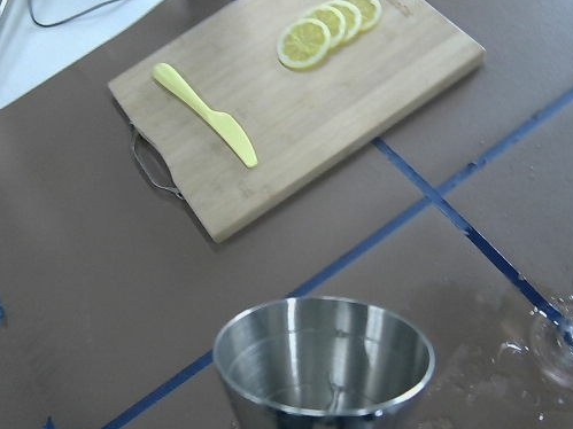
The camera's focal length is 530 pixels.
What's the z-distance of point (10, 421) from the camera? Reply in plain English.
I'd say 457 millimetres.
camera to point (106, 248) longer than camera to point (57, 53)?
nope
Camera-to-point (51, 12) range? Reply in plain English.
Roughly 815 millimetres.
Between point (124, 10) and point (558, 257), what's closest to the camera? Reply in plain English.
Point (558, 257) is closest.
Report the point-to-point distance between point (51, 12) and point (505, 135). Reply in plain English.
Estimated: 682 millimetres.
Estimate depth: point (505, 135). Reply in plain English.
About 500 millimetres from the camera.
